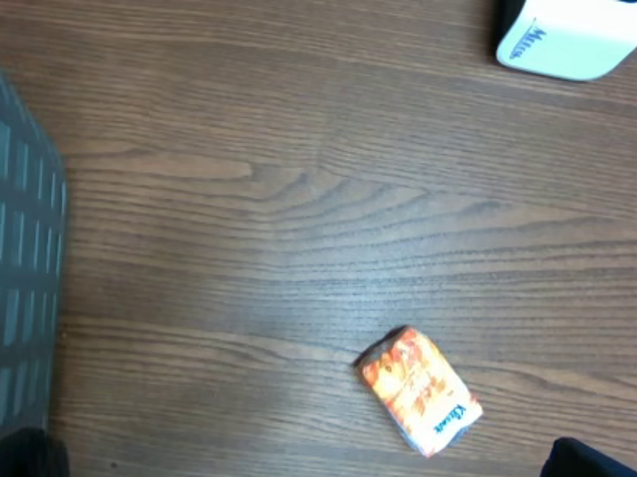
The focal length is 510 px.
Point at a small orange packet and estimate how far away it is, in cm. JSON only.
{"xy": [414, 381], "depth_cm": 33.7}
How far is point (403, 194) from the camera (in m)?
0.373
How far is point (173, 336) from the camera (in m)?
0.352
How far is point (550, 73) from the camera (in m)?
0.381
